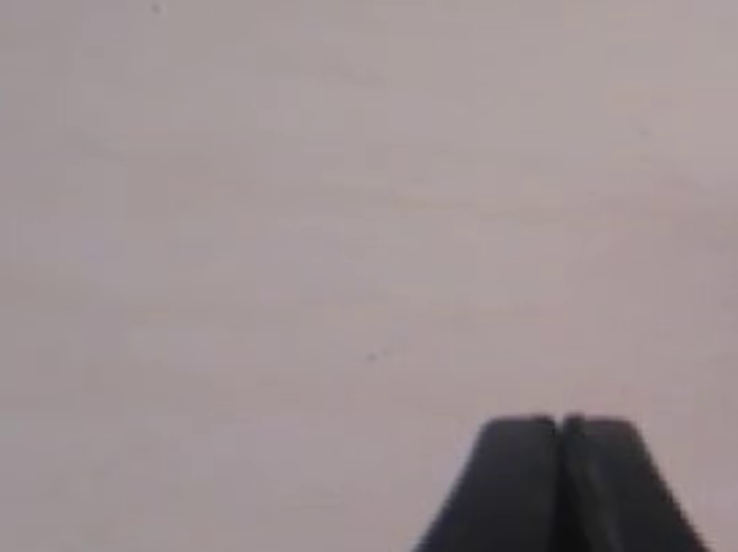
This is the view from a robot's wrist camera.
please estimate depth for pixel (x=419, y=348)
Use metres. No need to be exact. 0.39
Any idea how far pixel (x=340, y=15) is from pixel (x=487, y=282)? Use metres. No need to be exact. 0.16
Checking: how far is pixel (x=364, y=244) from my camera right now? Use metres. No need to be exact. 0.42
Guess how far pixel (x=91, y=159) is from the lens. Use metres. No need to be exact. 0.45
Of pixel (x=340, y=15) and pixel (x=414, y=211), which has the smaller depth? pixel (x=414, y=211)
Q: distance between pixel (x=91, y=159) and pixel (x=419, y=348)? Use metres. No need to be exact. 0.13
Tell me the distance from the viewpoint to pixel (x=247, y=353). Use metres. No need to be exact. 0.38
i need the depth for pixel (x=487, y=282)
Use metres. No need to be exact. 0.41
